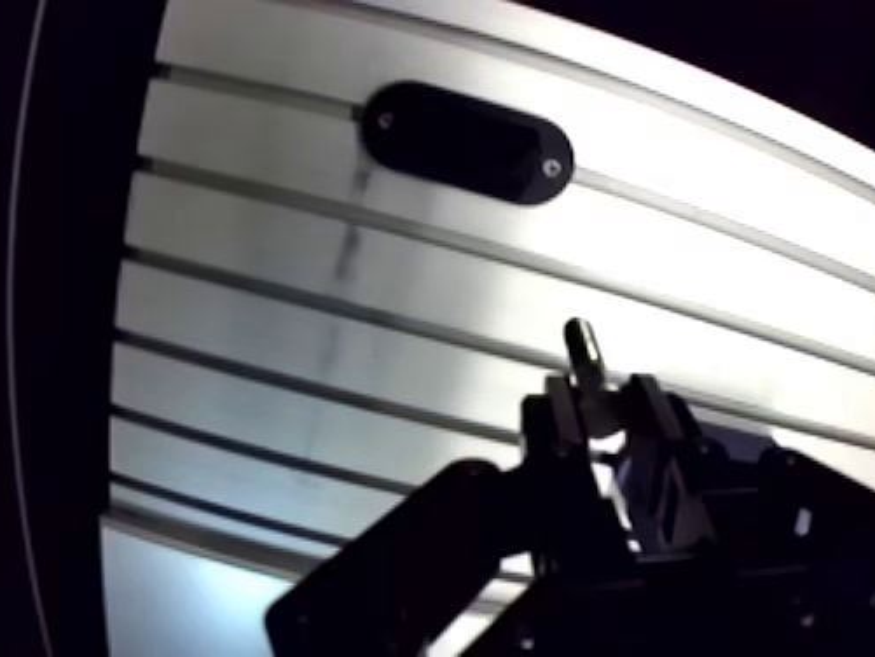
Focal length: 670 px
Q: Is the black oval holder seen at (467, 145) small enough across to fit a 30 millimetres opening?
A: no
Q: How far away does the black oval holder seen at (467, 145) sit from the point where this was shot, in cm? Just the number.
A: 30.9
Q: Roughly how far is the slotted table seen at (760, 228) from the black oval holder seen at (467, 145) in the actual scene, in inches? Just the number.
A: 6.5
